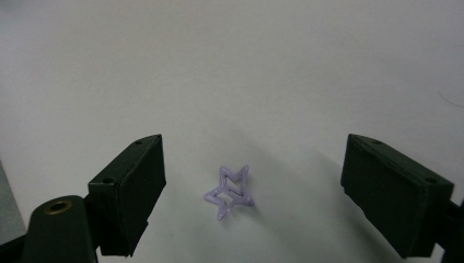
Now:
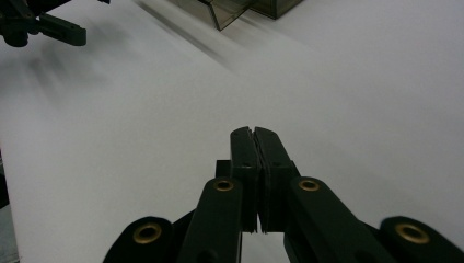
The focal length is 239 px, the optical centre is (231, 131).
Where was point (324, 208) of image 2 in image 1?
on the gripper
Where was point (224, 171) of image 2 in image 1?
on the gripper
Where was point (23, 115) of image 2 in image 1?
out of view
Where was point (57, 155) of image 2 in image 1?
[20, 54]
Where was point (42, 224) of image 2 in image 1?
[11, 109]
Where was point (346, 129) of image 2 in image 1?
out of view
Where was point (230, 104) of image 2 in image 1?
out of view
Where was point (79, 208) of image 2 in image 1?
[45, 91]
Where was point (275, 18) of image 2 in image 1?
out of view
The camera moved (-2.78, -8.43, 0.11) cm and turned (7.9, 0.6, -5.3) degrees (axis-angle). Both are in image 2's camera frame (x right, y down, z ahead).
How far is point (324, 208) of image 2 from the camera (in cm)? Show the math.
Same point in image 1: it moves with the camera, so can't triangulate
Depth ≈ 6.1 cm
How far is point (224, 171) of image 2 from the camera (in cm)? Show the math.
Same point in image 1: it moves with the camera, so can't triangulate
Depth ≈ 8.9 cm
